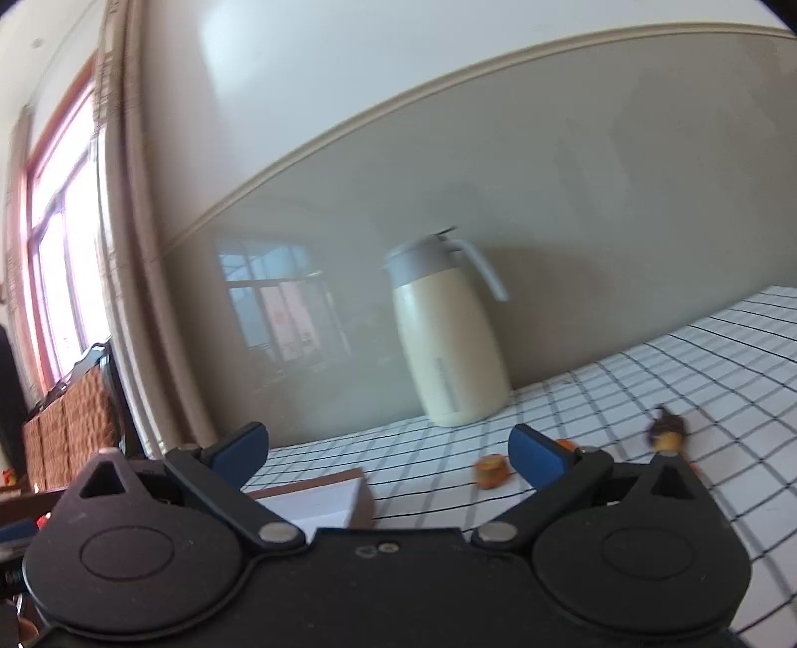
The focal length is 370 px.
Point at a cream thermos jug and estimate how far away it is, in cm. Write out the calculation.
Position in the image: (458, 370)
Edges: (437, 234), (474, 420)
Size in pixels = sqrt((474 - 437)^2 + (420 - 234)^2) = 190 px
Real size ≈ 26.2 cm
Depth = focal length * real size / size in pixels = 370 * 26.2 / 190 = 51.0 cm
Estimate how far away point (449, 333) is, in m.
0.489
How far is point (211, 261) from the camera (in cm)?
75.7
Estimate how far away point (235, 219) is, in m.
0.724
